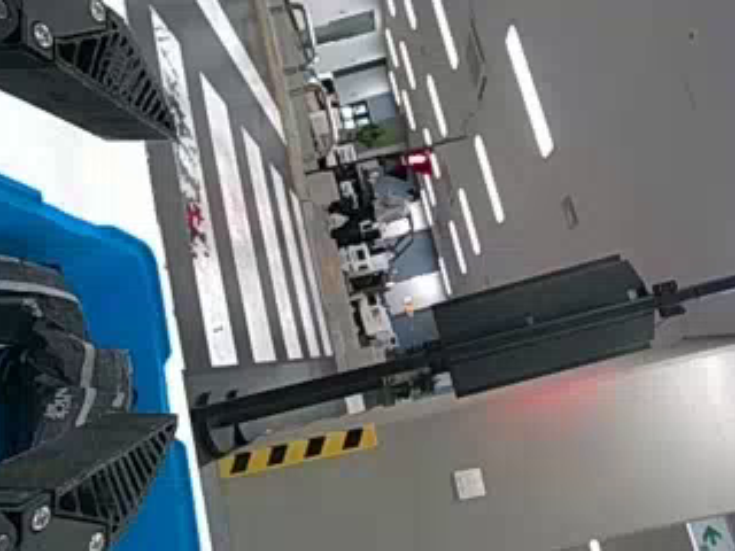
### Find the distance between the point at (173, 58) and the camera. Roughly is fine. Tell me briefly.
The distance between the lens and the point at (173, 58) is 123 inches.

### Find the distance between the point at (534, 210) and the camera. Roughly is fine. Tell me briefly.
The distance between the lens and the point at (534, 210) is 210 inches.

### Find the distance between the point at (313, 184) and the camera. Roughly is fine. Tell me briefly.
The distance between the lens and the point at (313, 184) is 305 inches.

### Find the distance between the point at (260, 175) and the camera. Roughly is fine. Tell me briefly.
The distance between the lens and the point at (260, 175) is 192 inches.

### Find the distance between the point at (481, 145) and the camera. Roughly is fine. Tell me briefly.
The distance between the lens and the point at (481, 145) is 264 inches.

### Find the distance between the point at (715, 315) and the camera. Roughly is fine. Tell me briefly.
The distance between the lens and the point at (715, 315) is 108 inches.

